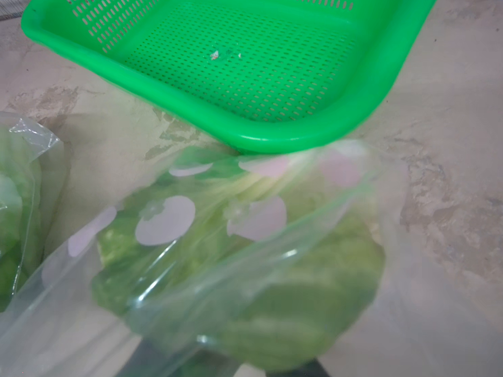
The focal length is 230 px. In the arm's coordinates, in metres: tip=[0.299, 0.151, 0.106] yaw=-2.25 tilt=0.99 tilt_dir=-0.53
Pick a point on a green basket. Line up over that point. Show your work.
Green basket: pixel (271, 59)
Going straight down, the gripper lands at: (251, 310)
Offset right in the image ≈ 0.037 m
Offset up in the image ≈ 0.253 m
Image right, in the arm's axes = (cos(yaw), sin(yaw)) = (cos(-2.25), sin(-2.25)) = (-0.628, -0.778)
Image up, in the arm's axes = (-sin(yaw), cos(yaw)) = (0.778, -0.628)
Move = offset right × image right + offset up × image up = 0.037 × (-0.628, -0.778) + 0.253 × (0.778, -0.628) = (0.174, -0.188) m
Target = tip + move = (0.299, 0.151) + (0.174, -0.188) = (0.473, -0.037) m
Length of the move = √(0.174² + (-0.188)²) = 0.256 m
Already lined up (within 0.02 m)? 0.256 ≥ 0.02, so no
